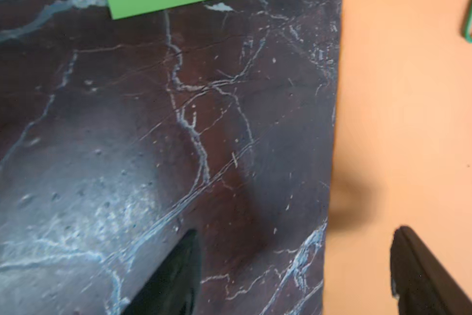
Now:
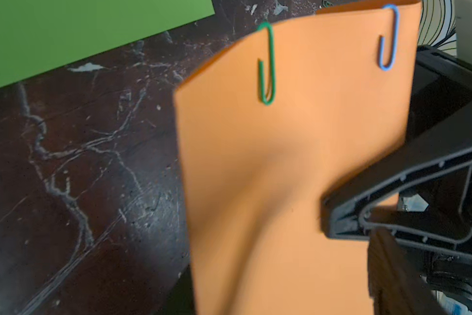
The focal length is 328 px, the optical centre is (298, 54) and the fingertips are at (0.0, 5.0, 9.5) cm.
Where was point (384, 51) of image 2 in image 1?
out of view
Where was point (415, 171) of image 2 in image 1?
out of view
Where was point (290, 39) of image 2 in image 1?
out of view
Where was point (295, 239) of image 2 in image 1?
[465, 201]
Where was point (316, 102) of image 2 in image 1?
out of view
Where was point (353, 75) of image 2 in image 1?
out of view
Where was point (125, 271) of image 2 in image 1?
[232, 215]
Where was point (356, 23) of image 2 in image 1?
out of view
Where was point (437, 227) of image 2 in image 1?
out of view
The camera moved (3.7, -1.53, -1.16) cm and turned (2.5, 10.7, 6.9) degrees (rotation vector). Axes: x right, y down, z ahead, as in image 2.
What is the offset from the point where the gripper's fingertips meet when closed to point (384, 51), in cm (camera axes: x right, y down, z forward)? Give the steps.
In image 1: out of view, so can't triangulate
Estimated depth ≈ 11.2 cm
Right of the camera = (x − centre x) × depth ÷ focal length = (384 − 298) × 11.2 ÷ 328 = 2.9 cm
Down from the camera = (y − centre y) × depth ÷ focal length = (51 − 54) × 11.2 ÷ 328 = -0.1 cm
Offset = (right, down, depth) − fingertips = (2.9, -0.1, 11.2) − (0.0, 5.0, 9.5) = (2.9, -5.1, 1.7) cm
Is that point where the fingertips would close? no
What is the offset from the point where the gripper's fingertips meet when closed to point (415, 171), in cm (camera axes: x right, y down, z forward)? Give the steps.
In image 1: out of view, so can't triangulate
Estimated depth ≈ 12.5 cm
Right of the camera ≈ 4.5 cm
Down from the camera ≈ 4.1 cm
Offset = (right, down, depth) − fingertips = (4.5, 4.1, 12.5) − (0.0, 5.0, 9.5) = (4.5, -0.9, 3.0) cm
Is that point where the fingertips would close? no
